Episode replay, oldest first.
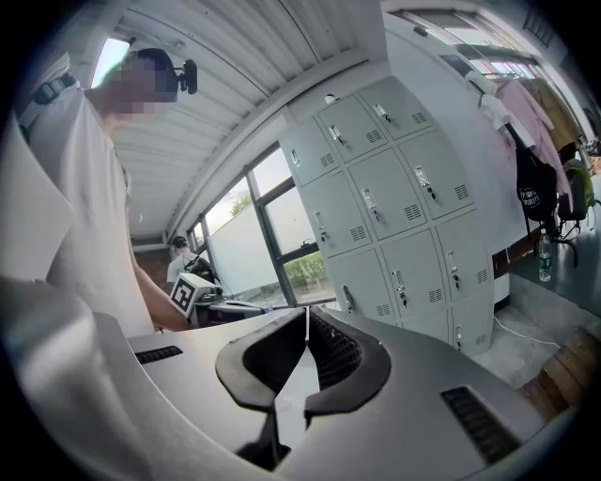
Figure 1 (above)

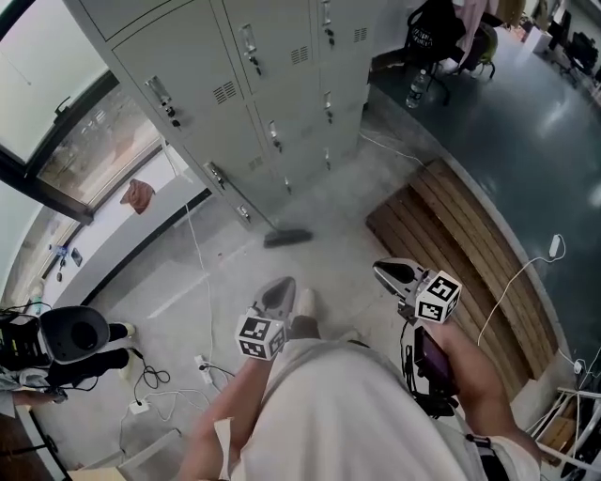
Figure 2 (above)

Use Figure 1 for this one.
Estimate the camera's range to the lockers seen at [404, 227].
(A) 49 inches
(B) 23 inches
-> (B)
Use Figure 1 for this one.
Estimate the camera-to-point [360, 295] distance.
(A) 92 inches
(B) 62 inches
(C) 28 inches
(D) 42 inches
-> (C)
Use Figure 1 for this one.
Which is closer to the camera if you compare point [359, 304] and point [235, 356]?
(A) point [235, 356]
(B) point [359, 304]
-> (A)
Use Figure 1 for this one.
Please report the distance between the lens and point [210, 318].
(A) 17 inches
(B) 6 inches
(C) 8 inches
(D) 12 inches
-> (C)
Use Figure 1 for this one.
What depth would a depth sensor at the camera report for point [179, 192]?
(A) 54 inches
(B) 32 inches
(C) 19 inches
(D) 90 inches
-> (D)
